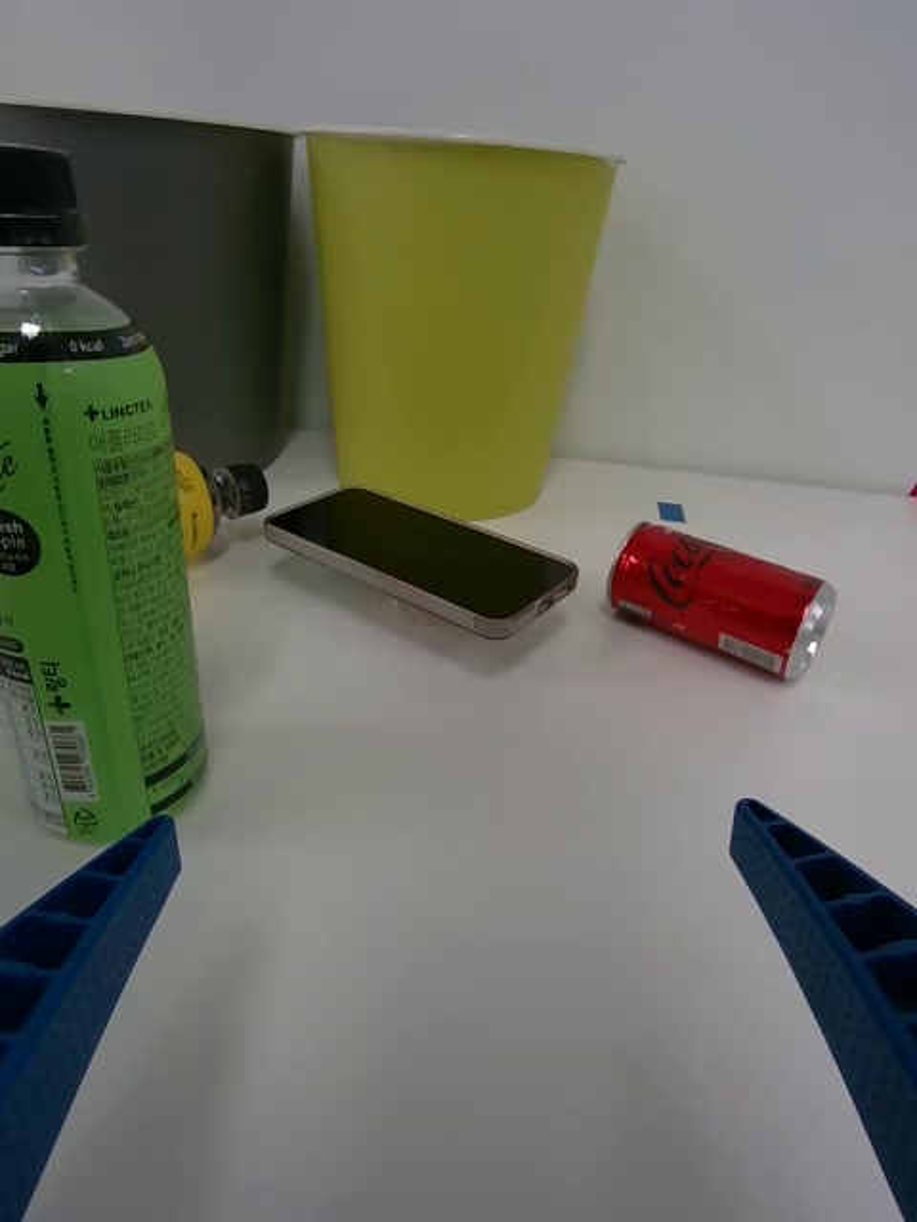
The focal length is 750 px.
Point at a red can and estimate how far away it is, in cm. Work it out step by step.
Position in the image: (782, 621)
Endpoints: (617, 557), (822, 637)
Size in the image = sqrt((822 - 617)**2 + (637 - 557)**2) = 220 px
Real size ~ 10.8 cm
Depth = focal length * real size / size in the image = 750 * 10.8 / 220 = 36.8 cm
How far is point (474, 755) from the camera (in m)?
0.314
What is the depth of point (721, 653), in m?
0.391
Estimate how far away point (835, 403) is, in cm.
61.8
